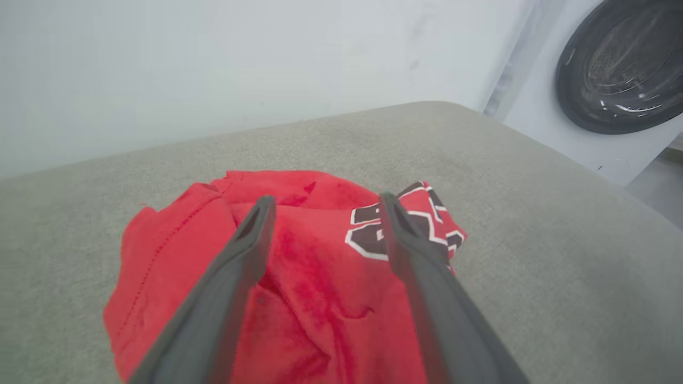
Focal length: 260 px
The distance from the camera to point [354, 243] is 142 millimetres.
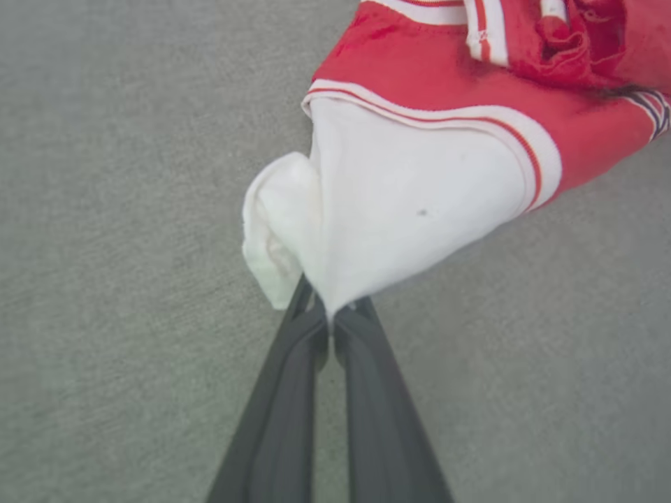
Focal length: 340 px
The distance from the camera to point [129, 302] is 143 millimetres.
